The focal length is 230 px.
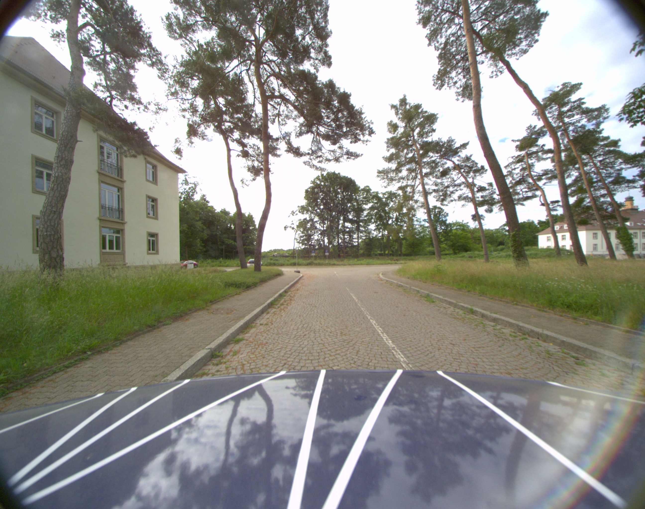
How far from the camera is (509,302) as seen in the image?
272 inches

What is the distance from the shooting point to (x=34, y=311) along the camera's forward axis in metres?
3.89

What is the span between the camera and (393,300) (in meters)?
8.65

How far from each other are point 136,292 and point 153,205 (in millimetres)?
22613

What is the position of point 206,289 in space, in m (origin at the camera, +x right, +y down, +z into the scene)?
(-4.10, 1.13, 7.90)

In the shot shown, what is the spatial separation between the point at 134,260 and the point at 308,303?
20.0 metres

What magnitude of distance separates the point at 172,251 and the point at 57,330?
24.8 m

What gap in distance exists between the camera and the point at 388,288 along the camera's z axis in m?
12.1

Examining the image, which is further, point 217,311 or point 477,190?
point 477,190

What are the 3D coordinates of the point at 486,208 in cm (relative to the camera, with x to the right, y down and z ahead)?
(1996, -593, 2779)

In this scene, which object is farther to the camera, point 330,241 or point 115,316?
point 330,241

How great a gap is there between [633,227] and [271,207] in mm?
121892

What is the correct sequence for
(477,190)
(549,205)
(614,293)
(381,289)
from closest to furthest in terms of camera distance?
(614,293), (381,289), (477,190), (549,205)

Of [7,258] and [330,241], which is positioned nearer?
[7,258]

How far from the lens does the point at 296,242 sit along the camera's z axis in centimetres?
7187

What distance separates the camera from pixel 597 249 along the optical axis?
75691 mm

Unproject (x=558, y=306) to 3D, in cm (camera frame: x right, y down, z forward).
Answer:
(590, 124, 569)

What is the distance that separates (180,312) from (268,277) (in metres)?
9.02

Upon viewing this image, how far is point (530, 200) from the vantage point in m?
37.2

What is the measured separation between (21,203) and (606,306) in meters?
24.7

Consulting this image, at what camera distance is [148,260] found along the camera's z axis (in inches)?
854

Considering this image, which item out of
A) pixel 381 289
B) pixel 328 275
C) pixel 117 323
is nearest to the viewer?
pixel 117 323

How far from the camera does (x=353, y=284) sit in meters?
13.6
